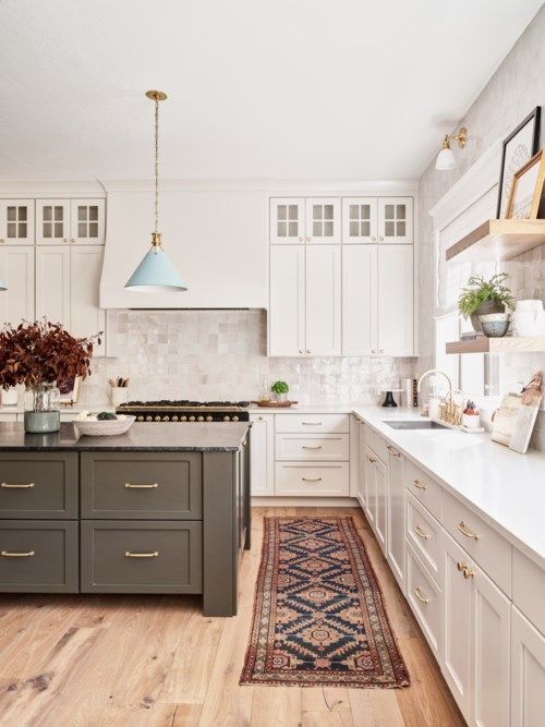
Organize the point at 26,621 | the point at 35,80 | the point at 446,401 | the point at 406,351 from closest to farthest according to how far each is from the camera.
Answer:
the point at 26,621 → the point at 35,80 → the point at 446,401 → the point at 406,351

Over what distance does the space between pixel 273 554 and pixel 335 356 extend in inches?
76.9

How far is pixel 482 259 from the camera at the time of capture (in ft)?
9.16

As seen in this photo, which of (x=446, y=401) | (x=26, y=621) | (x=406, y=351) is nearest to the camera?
(x=26, y=621)

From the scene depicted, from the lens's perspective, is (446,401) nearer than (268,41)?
No

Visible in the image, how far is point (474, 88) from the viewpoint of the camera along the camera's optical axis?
3139mm

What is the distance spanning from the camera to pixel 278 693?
203 cm

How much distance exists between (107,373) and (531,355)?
12.4ft

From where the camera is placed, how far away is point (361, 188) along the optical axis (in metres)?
4.81

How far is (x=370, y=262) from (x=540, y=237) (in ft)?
8.51

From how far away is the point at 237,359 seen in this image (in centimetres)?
515

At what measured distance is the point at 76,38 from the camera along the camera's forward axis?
8.93ft

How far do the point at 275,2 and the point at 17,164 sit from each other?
9.39 feet

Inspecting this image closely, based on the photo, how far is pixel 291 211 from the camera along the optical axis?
4848mm

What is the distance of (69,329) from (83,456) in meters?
2.54

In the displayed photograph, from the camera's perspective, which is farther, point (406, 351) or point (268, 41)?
point (406, 351)

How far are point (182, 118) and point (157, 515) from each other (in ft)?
8.03

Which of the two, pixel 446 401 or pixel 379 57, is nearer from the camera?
pixel 379 57

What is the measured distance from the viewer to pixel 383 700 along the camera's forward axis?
198 centimetres

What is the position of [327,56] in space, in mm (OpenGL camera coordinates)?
(281, 1567, -2857)

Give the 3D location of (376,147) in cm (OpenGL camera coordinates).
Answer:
(75, 156, -405)

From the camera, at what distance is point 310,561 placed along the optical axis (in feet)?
11.0

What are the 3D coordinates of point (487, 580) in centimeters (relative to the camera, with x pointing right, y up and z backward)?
(58, -58, -151)
